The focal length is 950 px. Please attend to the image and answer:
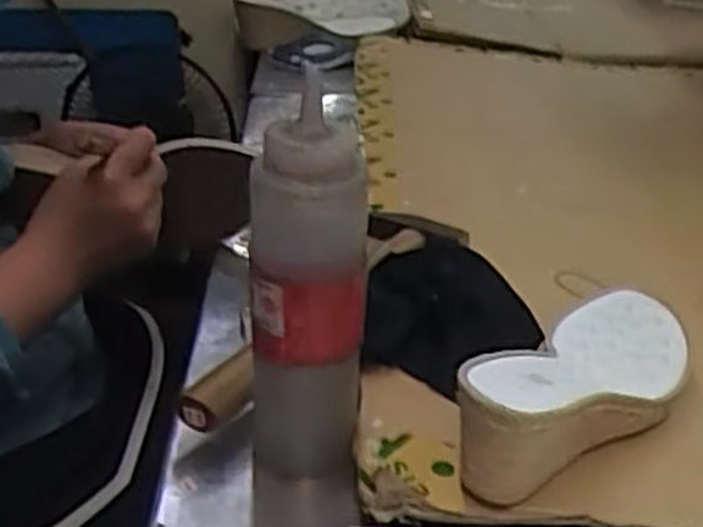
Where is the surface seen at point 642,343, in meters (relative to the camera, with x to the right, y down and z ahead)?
(0.183, 0.050, 0.595)

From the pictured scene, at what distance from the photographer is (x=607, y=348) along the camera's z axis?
593 millimetres

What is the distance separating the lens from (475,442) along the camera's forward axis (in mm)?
456

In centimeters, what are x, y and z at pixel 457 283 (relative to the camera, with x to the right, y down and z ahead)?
(6.8, 1.3, 61.0)

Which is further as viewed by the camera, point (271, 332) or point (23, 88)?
point (23, 88)

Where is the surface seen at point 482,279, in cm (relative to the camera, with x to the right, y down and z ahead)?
(8.4, 1.1, 60.6)

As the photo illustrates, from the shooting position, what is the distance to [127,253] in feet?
2.13

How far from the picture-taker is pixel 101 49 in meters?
1.30

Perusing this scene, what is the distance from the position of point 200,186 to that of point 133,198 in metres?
0.11

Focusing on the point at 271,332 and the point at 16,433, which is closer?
the point at 271,332

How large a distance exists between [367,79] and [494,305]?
0.59m

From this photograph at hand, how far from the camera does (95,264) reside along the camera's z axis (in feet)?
2.08

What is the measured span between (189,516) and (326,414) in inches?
3.66

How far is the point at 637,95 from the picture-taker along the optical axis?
120.3 cm

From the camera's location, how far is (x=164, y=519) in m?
0.48

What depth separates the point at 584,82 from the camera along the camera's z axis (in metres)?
1.23

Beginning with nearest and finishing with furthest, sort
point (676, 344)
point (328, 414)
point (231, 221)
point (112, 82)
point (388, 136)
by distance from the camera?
point (328, 414) < point (676, 344) < point (231, 221) < point (388, 136) < point (112, 82)

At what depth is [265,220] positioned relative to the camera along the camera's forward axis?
453 mm

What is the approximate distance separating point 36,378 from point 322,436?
22.4 centimetres

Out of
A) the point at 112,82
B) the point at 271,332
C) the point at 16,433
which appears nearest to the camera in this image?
the point at 271,332

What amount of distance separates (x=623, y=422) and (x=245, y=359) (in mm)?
216

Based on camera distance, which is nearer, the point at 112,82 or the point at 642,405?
the point at 642,405

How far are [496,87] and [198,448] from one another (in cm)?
81.5
